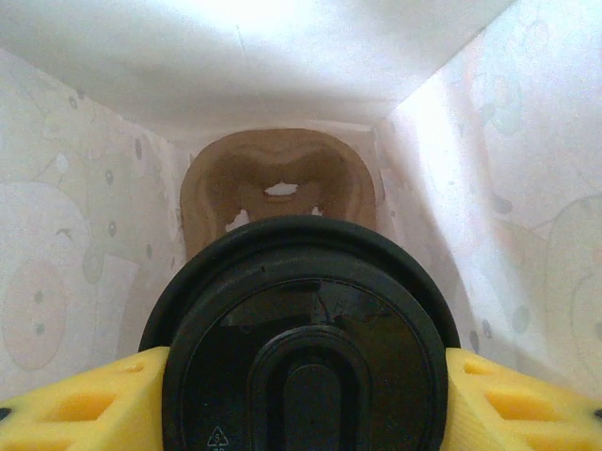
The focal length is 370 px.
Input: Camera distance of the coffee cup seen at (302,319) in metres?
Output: 0.083 m
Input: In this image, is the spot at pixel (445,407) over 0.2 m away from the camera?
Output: No
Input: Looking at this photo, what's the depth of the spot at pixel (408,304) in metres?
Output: 0.085 m
